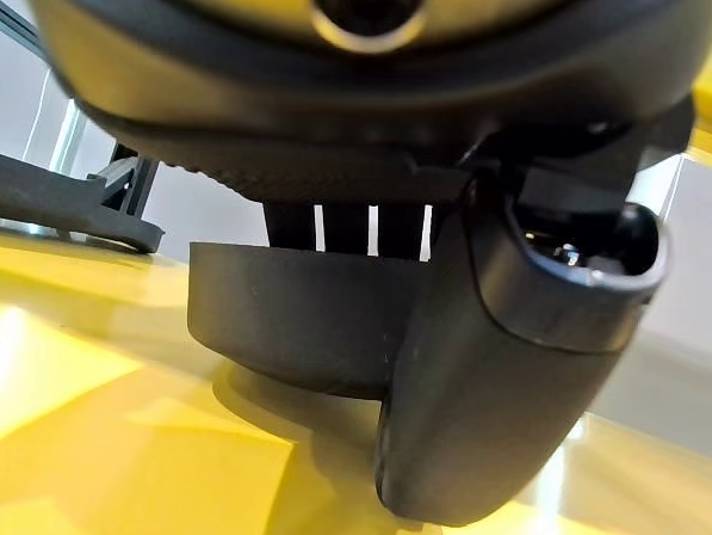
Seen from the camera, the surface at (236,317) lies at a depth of 11.7 cm.
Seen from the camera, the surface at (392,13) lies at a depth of 4.7 cm.
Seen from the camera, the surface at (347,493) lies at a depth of 9.0 cm.
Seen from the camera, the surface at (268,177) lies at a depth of 7.4 cm.
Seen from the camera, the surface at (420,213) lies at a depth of 12.8 cm.
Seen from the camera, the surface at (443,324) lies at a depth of 6.5 cm.
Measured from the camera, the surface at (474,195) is 6.2 cm away.
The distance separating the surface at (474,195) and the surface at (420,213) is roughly 6.7 cm.
